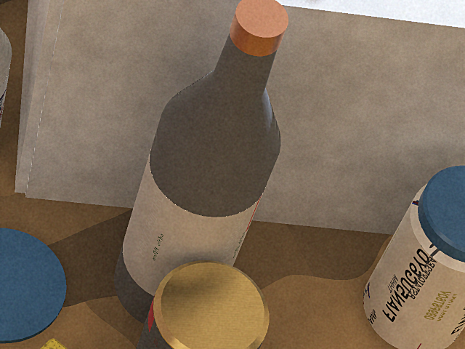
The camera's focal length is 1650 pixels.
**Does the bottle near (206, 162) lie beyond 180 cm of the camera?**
No.

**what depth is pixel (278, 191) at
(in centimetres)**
117.2

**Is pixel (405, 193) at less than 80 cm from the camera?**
No.

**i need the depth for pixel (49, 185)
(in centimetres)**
116.1

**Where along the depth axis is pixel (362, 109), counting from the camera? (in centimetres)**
109.0

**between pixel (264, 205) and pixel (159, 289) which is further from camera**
pixel (264, 205)

